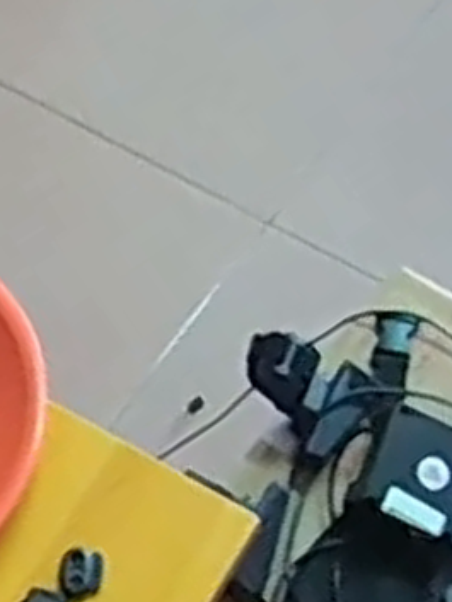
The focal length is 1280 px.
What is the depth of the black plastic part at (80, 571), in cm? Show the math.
Opposite edges: (78, 547), (78, 601)
Real span ≈ 2.4 cm
Apparent span = 601 − 547 = 54 px
Distance from the camera = focal length × real span / apparent span = 1280 × 2.4 / 54 = 56.9 cm
